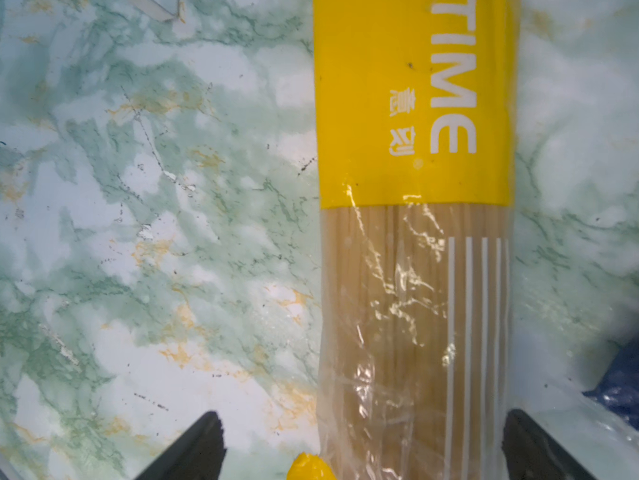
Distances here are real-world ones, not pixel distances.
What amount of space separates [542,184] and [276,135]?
125mm

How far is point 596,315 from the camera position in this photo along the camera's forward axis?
10.7 cm

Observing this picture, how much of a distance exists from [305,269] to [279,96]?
3.30 inches

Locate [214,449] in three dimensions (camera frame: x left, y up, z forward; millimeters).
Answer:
(29, -55, 92)

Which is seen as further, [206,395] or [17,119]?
[17,119]

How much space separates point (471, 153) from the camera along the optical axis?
0.328ft

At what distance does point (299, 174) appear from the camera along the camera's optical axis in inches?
6.38

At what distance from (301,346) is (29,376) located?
8.61 inches

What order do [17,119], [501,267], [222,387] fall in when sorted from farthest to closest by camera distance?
[17,119]
[222,387]
[501,267]

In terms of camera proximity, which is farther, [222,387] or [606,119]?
[222,387]

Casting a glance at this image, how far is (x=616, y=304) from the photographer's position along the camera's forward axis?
10.4 cm

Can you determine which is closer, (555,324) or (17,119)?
(555,324)

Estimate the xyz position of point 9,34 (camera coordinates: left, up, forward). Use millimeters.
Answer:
(218, 137, 263)

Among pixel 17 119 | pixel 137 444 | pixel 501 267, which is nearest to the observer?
pixel 501 267

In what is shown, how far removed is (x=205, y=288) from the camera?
0.19 metres

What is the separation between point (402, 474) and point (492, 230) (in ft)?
0.27

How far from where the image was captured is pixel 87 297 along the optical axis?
228 mm

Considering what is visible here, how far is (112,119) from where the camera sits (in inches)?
8.63

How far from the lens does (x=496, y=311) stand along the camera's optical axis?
9.9 centimetres

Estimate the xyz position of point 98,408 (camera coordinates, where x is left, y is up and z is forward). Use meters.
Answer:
(0.140, -0.102, 0.223)

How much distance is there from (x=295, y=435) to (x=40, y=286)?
0.21m

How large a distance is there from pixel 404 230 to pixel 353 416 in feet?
0.21

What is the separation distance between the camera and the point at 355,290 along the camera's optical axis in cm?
11.5
